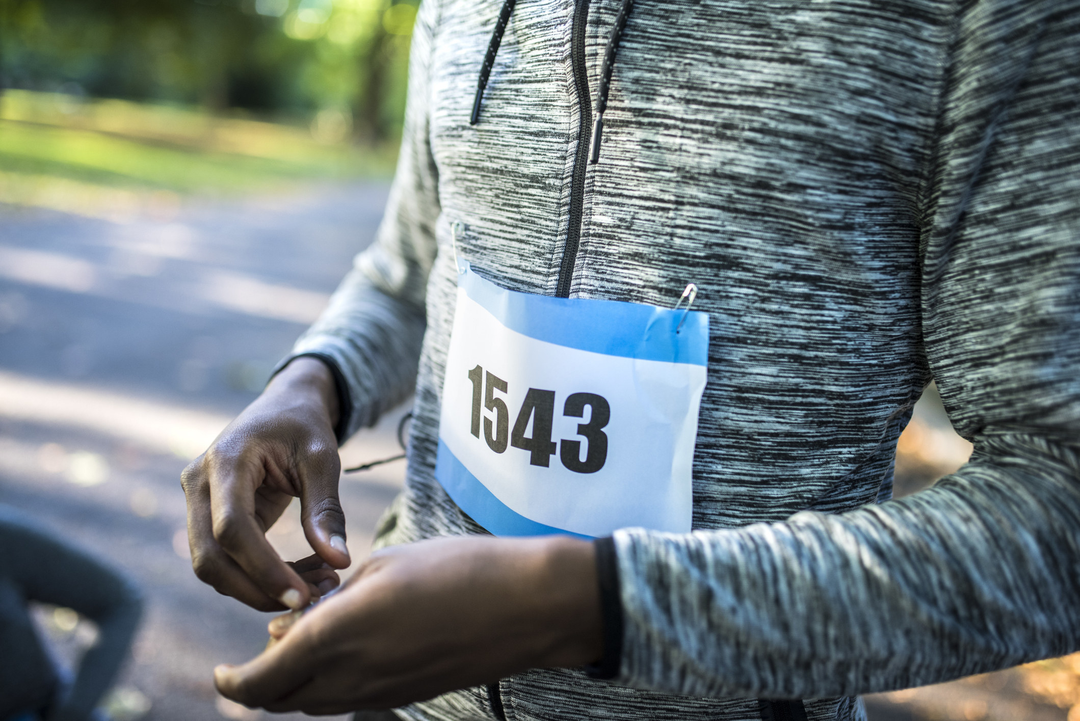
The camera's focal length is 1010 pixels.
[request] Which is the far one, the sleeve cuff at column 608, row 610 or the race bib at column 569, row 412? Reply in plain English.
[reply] The race bib, by depth.
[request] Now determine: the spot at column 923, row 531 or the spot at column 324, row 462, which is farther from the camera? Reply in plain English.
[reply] The spot at column 324, row 462 is further away.
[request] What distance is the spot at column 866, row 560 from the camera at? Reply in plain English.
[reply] Roughly 61.9 cm from the viewpoint.
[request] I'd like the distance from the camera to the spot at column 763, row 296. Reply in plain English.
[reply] It's roughly 73.6 cm from the lens.
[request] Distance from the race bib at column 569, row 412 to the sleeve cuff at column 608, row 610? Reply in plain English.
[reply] Straight line: 19.4 cm.
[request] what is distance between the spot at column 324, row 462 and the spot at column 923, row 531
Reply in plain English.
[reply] Estimated: 47.6 cm.
